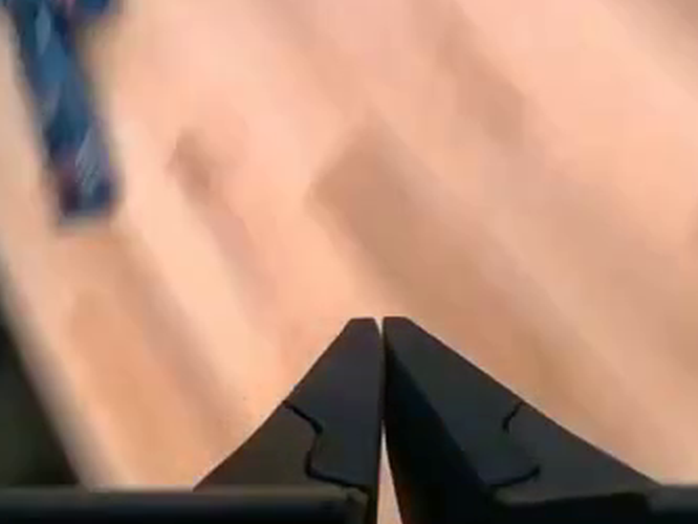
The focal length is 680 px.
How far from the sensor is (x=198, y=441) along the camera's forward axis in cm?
31.4

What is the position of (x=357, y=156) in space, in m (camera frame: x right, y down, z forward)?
(0.003, -0.042, 0.269)

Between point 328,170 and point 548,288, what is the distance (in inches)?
3.84

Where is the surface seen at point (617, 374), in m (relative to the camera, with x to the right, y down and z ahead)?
(0.087, 0.036, 0.226)

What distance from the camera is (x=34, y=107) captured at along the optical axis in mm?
336

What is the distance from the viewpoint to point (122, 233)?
33.3 centimetres

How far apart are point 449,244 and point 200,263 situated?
12.0 centimetres

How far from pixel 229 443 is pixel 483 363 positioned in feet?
0.408

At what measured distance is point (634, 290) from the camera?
223 mm

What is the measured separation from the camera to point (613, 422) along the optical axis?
22.7cm

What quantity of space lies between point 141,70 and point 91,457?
0.651 ft

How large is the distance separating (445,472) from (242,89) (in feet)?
0.822

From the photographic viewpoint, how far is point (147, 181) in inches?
12.77

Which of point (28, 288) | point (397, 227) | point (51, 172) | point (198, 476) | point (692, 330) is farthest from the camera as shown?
point (28, 288)

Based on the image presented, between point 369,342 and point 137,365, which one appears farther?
point 137,365

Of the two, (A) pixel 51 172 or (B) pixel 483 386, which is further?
(A) pixel 51 172

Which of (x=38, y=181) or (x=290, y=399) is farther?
(x=38, y=181)

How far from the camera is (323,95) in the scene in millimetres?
275

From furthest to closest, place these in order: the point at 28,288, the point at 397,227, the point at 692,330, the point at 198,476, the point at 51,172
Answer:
the point at 28,288 → the point at 51,172 → the point at 198,476 → the point at 397,227 → the point at 692,330

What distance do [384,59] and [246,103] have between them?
0.068m

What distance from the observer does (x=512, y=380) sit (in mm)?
243

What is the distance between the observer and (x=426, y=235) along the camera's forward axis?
25.6 cm

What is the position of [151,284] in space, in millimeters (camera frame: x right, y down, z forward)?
(-95, 10, 325)
